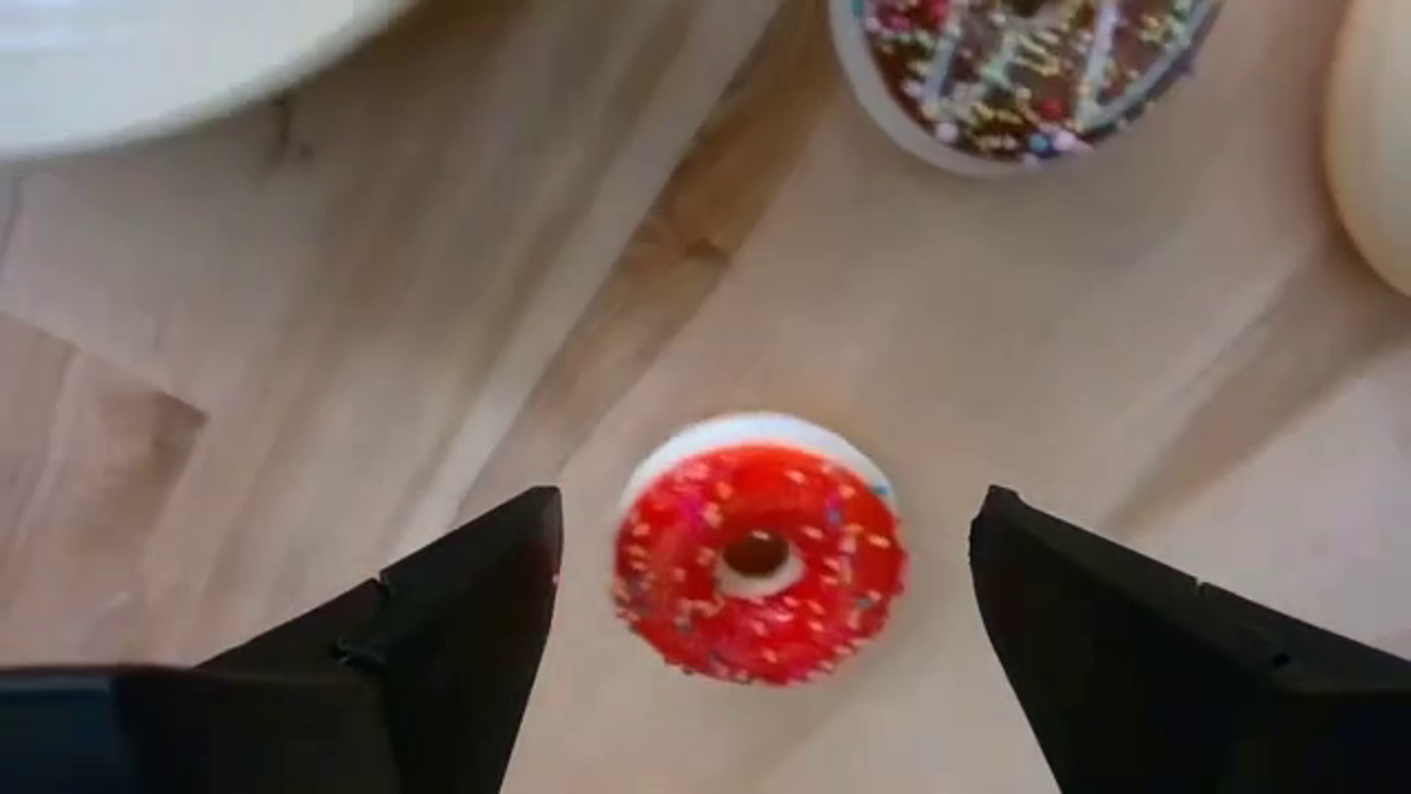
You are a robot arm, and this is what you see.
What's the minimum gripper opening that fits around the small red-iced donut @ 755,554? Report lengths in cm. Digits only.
4.6
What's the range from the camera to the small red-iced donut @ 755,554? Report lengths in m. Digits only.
0.117
